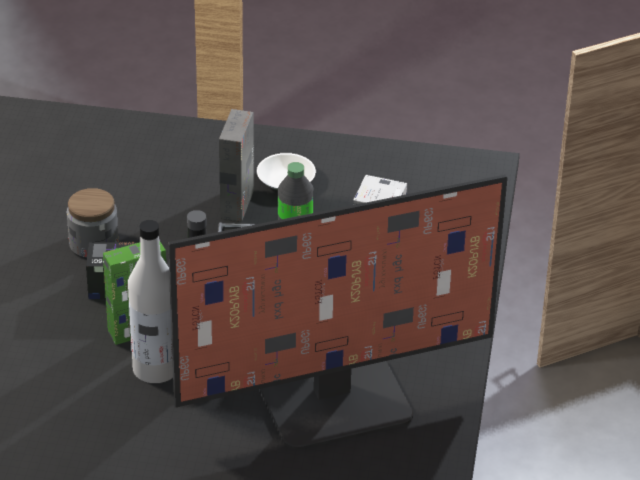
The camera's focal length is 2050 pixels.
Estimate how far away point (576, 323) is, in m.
4.657
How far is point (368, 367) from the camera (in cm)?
338.1
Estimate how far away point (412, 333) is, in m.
3.282
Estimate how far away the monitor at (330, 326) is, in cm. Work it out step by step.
Physical size ≈ 53.7 cm
Endpoints: (172, 358), (496, 293)
Size in the image = √((496 − 172)² + (358 − 293)²) = 330 px
Distance = focal length × physical size ÷ size in the image = 2050 × 53.7 ÷ 330 = 333.6 cm
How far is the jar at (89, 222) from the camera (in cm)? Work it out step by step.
Physical size ≈ 8.3 cm
Endpoints: (68, 224), (116, 220)
Size in the image = √((116 − 68)² + (224 − 220)²) = 48 px
Distance = focal length × physical size ÷ size in the image = 2050 × 8.3 ÷ 48 = 354.5 cm
